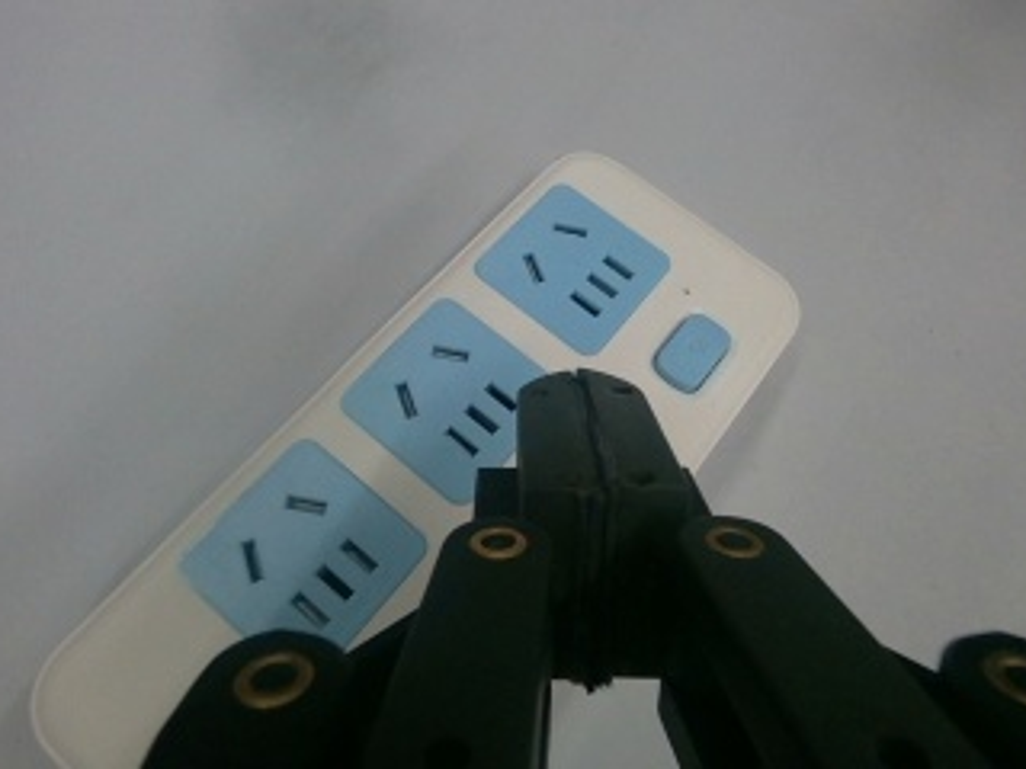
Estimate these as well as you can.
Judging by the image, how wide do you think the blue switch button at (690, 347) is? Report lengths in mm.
About 12 millimetres.
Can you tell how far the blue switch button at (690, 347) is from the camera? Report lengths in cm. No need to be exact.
The camera is 15 centimetres from the blue switch button at (690, 347).
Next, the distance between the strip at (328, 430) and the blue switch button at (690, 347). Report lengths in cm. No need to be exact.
About 8 centimetres apart.
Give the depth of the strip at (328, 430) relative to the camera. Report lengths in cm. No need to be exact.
14 centimetres, roughly.
